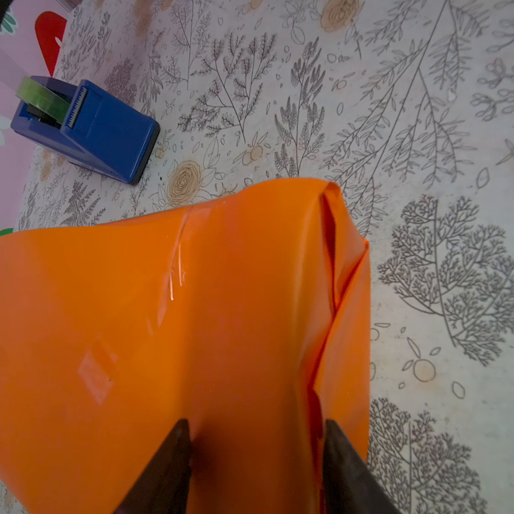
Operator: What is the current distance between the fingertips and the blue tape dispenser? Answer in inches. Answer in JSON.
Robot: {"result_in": 10.0}
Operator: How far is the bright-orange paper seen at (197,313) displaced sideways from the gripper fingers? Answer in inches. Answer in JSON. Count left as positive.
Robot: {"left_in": 0.8}
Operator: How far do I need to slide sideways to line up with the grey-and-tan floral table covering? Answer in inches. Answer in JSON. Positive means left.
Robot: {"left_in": -4.5}
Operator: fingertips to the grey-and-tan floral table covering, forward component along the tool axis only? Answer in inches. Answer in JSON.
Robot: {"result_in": 3.6}
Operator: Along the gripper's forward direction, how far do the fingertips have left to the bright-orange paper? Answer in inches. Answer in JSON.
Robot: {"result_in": 0.9}
